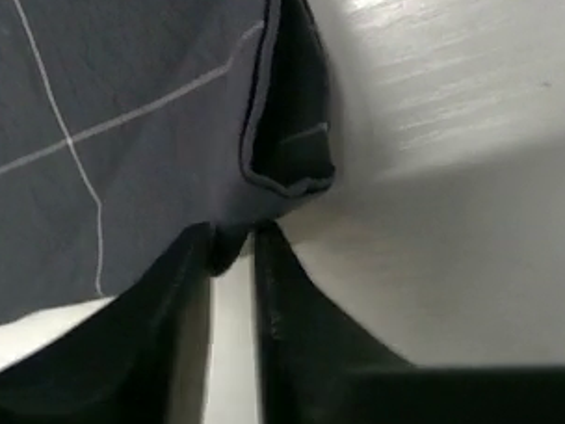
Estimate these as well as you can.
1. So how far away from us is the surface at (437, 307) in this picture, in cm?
Looks like 15.7 centimetres.
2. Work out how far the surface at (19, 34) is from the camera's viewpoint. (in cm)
Somewhere near 17.8 centimetres.
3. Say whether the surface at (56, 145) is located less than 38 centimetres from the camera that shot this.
yes
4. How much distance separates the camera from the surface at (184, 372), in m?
0.103 metres.
